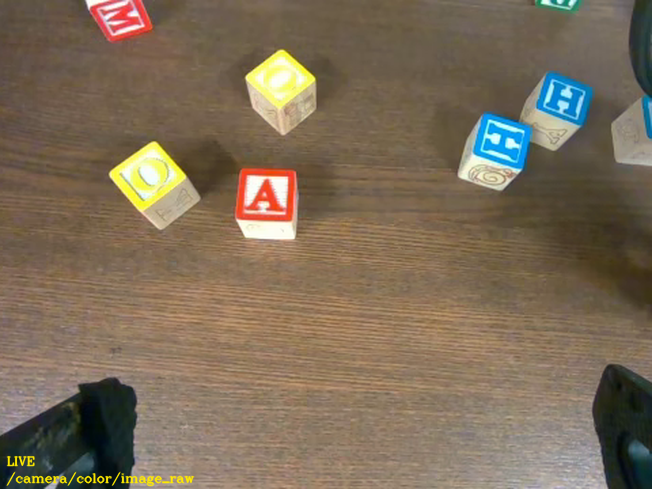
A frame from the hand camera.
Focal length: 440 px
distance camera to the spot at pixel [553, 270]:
25.7cm
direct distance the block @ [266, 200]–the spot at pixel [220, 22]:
15.8cm
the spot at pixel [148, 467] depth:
22.7cm
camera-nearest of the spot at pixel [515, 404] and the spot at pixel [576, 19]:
the spot at pixel [515, 404]
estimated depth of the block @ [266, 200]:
23.6cm
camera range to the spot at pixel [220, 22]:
31.2cm
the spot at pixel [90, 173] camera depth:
27.6cm
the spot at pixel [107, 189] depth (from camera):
27.2cm
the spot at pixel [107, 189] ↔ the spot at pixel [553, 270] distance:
27.3cm
